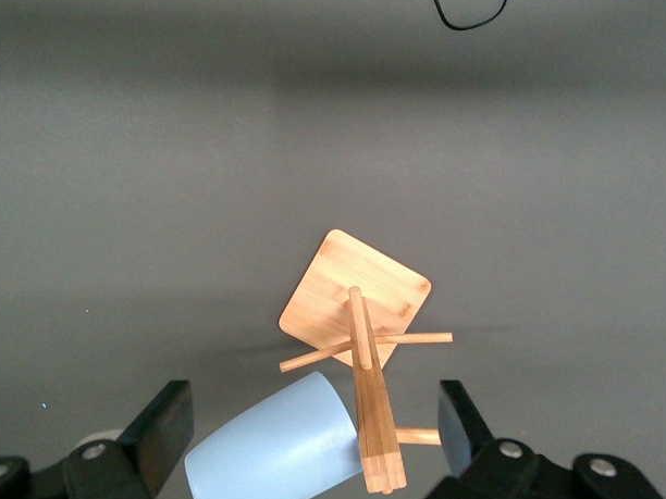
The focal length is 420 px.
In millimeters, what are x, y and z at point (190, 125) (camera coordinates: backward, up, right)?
(-558, 165, -189)

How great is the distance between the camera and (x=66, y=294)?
592 millimetres

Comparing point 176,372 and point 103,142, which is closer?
point 103,142

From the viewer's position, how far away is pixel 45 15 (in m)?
0.54

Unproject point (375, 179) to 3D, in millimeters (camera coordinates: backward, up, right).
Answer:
(-569, 94, 58)

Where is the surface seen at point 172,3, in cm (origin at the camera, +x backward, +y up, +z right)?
(-53.5, 31.6, -20.6)

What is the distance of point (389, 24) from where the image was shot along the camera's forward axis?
0.54m

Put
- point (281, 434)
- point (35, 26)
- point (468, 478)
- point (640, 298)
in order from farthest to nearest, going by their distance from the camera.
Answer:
point (640, 298), point (35, 26), point (281, 434), point (468, 478)

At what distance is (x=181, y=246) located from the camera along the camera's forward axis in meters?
0.58

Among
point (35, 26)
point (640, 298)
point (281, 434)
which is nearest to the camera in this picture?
point (281, 434)

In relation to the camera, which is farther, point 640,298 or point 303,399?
point 640,298

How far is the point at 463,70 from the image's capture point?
1.798 feet

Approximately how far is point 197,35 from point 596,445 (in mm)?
816

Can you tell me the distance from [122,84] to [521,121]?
531 mm

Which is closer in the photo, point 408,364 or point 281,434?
point 281,434

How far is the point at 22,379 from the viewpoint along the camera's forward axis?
2.003 ft

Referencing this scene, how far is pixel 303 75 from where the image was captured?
1.800 feet

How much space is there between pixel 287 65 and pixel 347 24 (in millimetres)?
93

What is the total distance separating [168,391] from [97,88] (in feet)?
1.80

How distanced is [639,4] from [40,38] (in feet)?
2.54

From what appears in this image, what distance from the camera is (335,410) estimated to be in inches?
11.37

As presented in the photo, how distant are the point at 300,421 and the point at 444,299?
1.181ft

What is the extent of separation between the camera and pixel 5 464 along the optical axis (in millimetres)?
100
